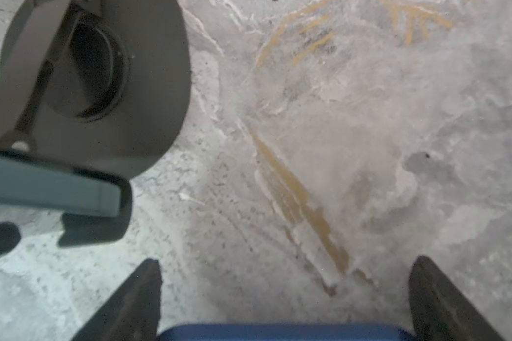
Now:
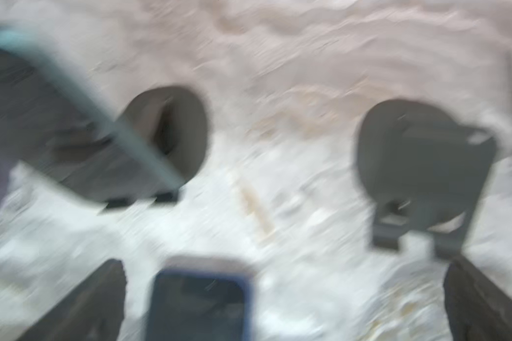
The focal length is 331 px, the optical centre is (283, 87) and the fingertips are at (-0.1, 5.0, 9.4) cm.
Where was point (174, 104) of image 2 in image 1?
[106, 2]
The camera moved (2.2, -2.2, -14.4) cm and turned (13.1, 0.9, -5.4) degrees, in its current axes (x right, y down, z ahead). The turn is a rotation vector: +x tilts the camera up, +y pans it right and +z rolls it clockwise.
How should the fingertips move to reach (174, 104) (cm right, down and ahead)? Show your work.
Match in image 1: (106, 2)
Lens distortion: small
Without the rotation = (106, 2) rotated by (-13.1, -0.9, 5.4) degrees = (111, 63)
Parallax in x = 111 − 174 = -63 px
Pixels from centre = 111 − 283 = -172 px
Depth = (focal length × move right − pixels from centre × move ahead) ÷ parallax = (331 × 2.2 − (-172) × (-14.4)) ÷ (-63) = (728.2 − 2476.8) ÷ (-63) = -1748.6 ÷ (-63) = 27.8 cm
Right of the camera = (x − centre x) × depth ÷ focal length = (174 − 283) × 27.8 ÷ 331 = -9.2 cm
Down from the camera = (y − centre y) × depth ÷ focal length = (104 − 87) × 27.8 ÷ 331 = 1.4 cm
From the fingertips = (right, down, depth) − fingertips = (-9.2, 1.4, 27.8) − (-0.1, 5.0, 9.4) = (-9.1, -3.6, 18.4) cm
Between the fingers? no
